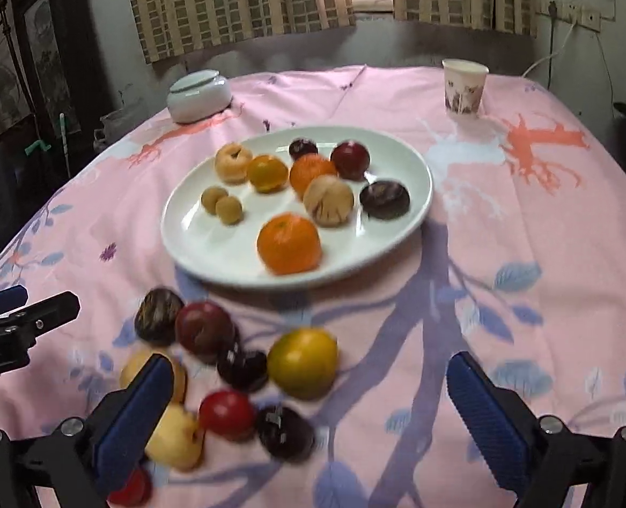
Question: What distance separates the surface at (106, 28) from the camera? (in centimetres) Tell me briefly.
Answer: The z-distance from the camera to the surface at (106, 28) is 112.6 centimetres.

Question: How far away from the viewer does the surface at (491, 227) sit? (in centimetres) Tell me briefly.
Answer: In camera coordinates, the surface at (491, 227) has a depth of 25.8 centimetres.

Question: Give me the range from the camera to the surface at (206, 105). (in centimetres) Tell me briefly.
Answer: Looking through the camera, the surface at (206, 105) is about 58.1 centimetres away.

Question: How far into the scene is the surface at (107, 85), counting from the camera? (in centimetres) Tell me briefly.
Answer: Looking through the camera, the surface at (107, 85) is about 135.0 centimetres away.

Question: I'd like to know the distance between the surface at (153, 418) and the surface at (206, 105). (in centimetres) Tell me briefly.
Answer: As the crow flies, the surface at (153, 418) to the surface at (206, 105) is 62.5 centimetres.

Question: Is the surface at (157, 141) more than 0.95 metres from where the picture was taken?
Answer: No.

